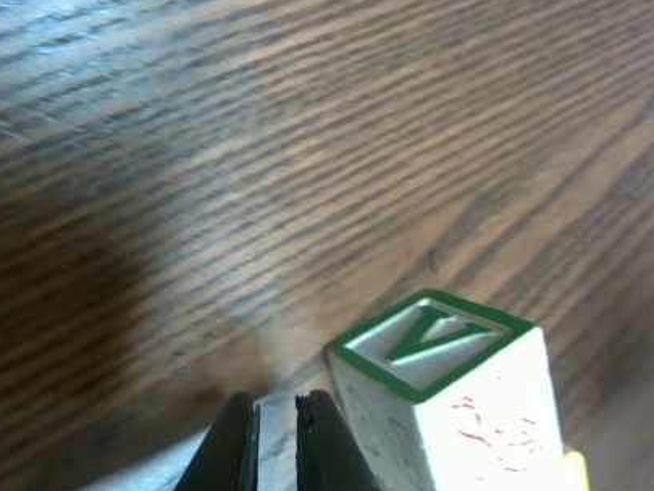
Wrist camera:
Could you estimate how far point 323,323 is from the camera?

11.1 cm from the camera.

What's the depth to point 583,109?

Maybe 14.2 cm.

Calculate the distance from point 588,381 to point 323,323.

That's roughly 9.7 cm.

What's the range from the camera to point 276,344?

10.6 cm.

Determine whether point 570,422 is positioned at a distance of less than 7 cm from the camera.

no

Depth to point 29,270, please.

That's 8.0 cm.

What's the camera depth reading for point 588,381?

Its depth is about 16.4 cm.

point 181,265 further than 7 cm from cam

yes

